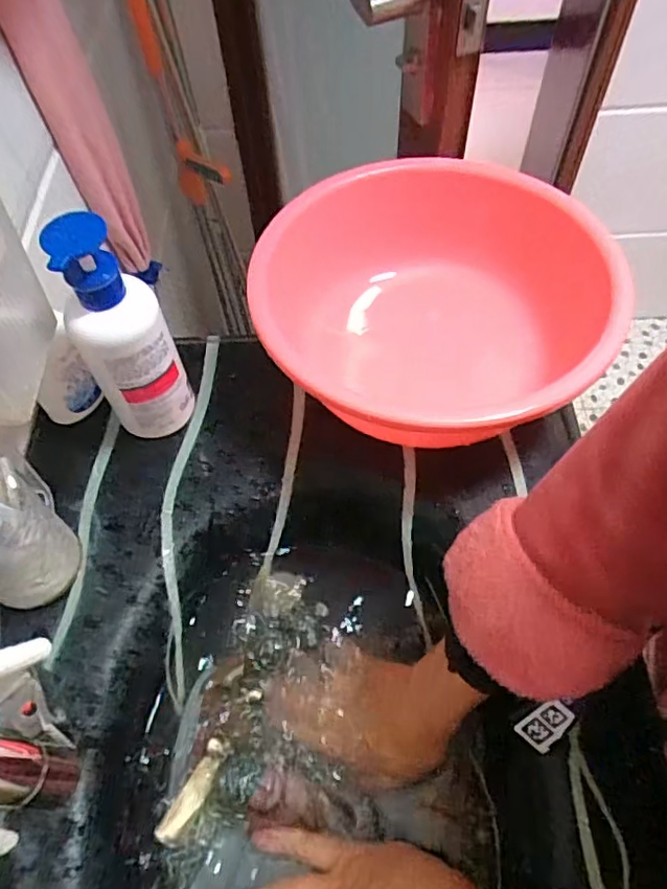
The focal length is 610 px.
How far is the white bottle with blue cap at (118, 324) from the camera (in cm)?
48.6
